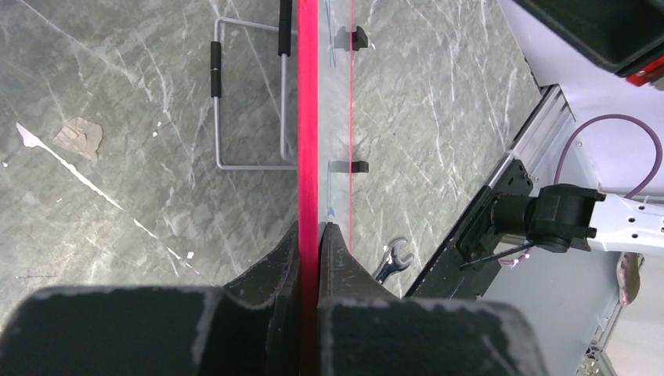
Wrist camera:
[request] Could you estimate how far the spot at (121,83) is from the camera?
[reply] It's about 30.2 centimeters away.
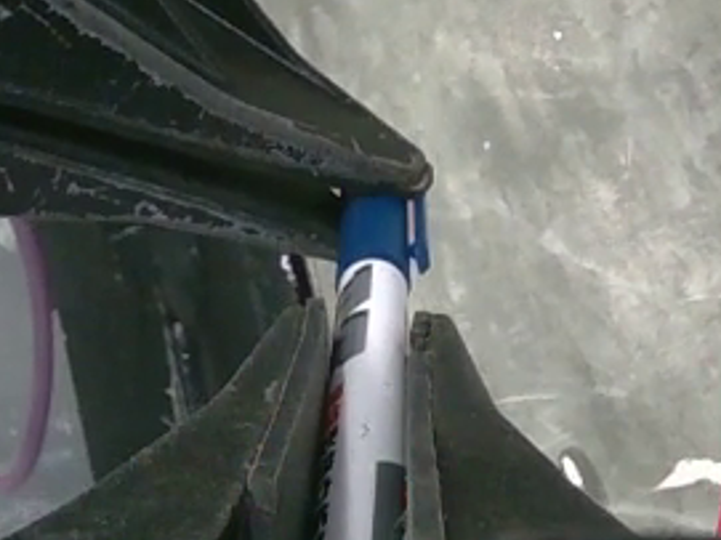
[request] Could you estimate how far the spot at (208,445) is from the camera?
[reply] It's about 10.0 centimeters away.
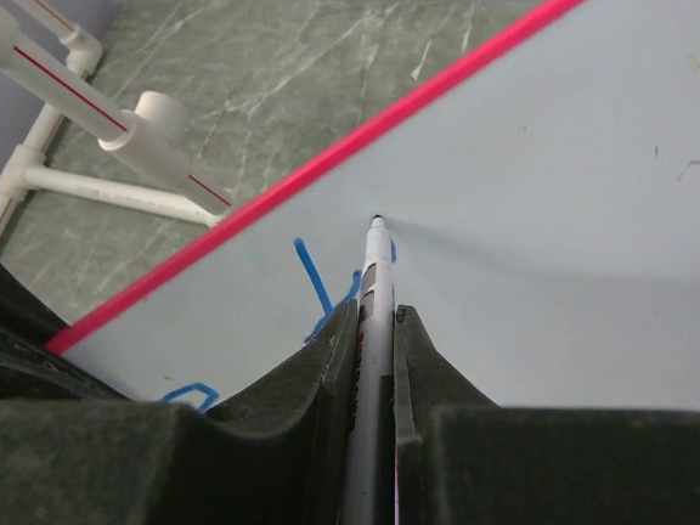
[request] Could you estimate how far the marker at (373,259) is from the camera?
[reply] It's about 16.4 centimeters away.
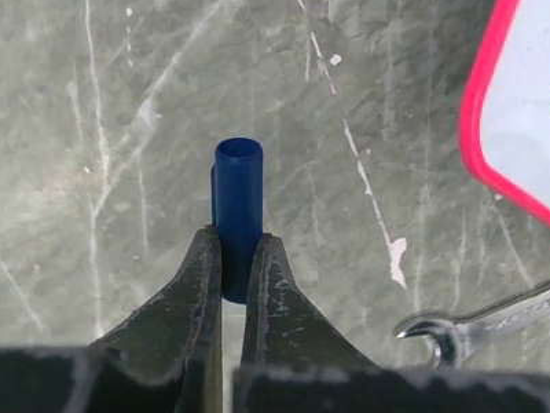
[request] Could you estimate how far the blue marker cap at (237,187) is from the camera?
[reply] It's about 13.3 centimeters away.
